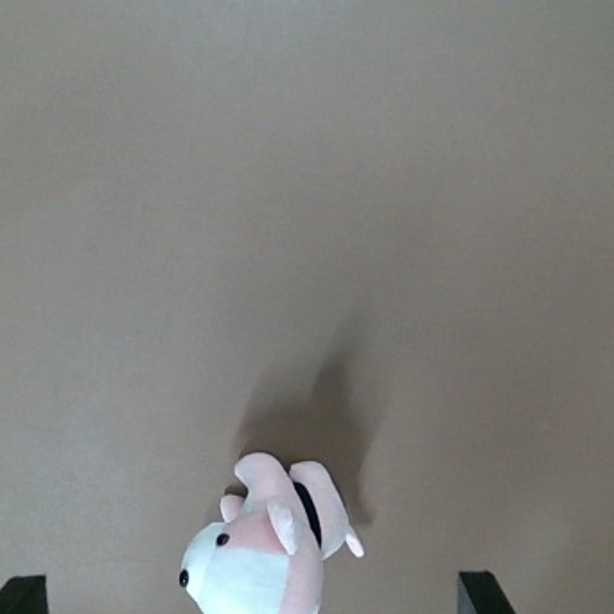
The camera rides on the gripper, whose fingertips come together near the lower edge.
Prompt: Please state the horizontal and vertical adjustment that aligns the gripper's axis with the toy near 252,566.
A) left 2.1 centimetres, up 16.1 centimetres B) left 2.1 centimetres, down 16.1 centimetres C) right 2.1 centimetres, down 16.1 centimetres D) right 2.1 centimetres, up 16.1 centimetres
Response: B

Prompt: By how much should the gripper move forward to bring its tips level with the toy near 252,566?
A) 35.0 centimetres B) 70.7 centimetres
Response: A

